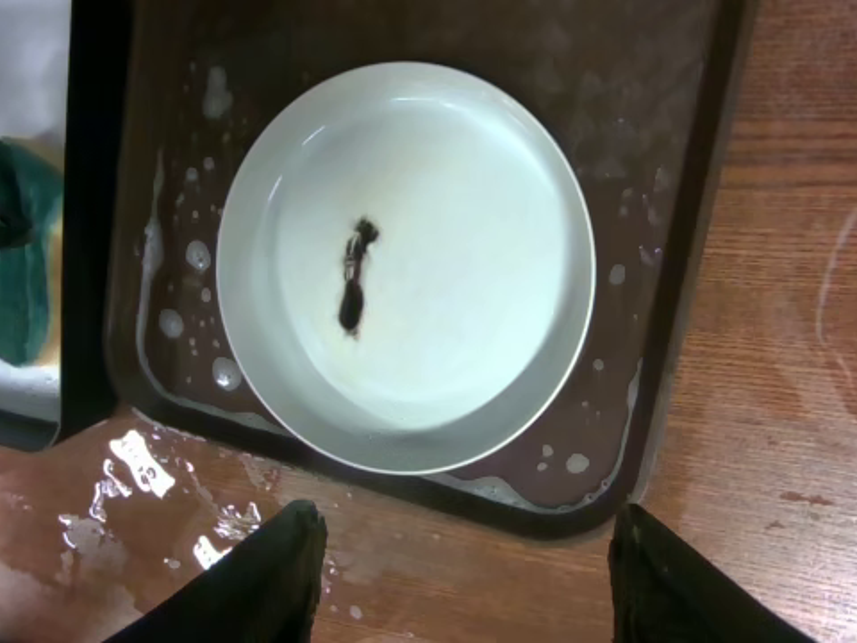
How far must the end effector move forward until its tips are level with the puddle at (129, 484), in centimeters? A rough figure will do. Roughly 20 centimeters ahead of the tips.
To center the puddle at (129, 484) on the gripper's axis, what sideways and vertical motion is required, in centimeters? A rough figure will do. It's 20 centimeters to the left and 16 centimeters down.
